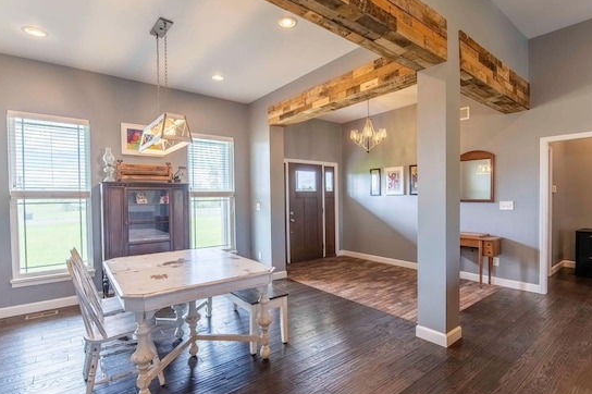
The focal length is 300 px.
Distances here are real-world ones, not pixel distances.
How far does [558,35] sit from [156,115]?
5.55 metres

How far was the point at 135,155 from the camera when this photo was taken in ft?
14.4

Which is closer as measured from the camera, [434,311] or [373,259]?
[434,311]

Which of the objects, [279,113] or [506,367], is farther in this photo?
[279,113]

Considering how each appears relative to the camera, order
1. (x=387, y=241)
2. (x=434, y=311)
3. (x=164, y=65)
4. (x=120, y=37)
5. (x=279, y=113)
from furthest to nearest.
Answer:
(x=387, y=241)
(x=279, y=113)
(x=164, y=65)
(x=120, y=37)
(x=434, y=311)

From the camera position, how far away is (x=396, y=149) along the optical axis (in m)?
5.73

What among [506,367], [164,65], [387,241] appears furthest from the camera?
[387,241]

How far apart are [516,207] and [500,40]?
2.18 meters

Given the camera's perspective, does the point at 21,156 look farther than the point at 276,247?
No

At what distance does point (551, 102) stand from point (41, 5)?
18.2 feet

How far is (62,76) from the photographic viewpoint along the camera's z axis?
3.93m

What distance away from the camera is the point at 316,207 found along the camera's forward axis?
6.54m

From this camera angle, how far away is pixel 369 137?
476 cm

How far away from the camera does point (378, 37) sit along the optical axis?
7.15ft

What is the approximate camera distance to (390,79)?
3048 mm

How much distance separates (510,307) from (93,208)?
533 cm

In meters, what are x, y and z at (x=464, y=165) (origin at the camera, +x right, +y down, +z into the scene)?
(2.66, -0.49, 4.68)

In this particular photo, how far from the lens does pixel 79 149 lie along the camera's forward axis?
4.04 metres

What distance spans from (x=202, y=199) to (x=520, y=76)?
15.8ft

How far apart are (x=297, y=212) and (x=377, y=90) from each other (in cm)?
343

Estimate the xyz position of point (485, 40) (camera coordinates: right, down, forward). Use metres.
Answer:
(2.00, -1.64, 3.14)

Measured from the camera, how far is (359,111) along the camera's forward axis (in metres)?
5.93

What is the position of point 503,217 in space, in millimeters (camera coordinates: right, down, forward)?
(2992, 292, 4238)
